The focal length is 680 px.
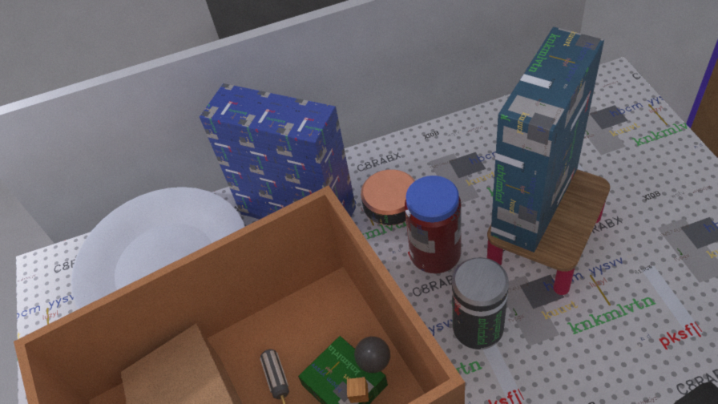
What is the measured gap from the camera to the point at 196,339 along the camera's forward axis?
33.02 inches

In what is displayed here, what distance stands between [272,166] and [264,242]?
0.118 metres

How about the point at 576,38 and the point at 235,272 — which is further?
the point at 235,272

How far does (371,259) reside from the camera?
0.775m

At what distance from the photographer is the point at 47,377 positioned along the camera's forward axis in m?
0.780

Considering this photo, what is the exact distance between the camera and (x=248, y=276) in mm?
877

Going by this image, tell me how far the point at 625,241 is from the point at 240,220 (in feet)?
1.810

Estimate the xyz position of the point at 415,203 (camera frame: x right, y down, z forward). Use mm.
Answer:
(71, 2, 858)

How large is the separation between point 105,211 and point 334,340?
58.4 cm

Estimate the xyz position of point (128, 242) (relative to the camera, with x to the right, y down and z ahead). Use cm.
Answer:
(-35.1, 6.2, 104.1)

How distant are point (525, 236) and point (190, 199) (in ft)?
1.694

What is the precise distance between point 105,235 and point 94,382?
0.823 ft

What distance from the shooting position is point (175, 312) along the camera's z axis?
2.803 ft

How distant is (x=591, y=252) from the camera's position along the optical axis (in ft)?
3.088

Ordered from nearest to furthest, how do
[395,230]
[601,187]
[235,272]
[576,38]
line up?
1. [576,38]
2. [235,272]
3. [601,187]
4. [395,230]

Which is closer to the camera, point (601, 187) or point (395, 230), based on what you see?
point (601, 187)

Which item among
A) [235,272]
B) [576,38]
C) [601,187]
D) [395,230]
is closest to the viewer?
[576,38]

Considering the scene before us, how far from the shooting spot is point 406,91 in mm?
1277

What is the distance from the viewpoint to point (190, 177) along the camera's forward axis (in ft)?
4.141

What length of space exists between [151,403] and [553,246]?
52.0 cm

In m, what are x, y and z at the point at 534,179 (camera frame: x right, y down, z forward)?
(0.196, -0.025, 0.762)

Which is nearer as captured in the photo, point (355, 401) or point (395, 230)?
point (355, 401)

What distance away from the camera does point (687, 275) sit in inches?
35.58
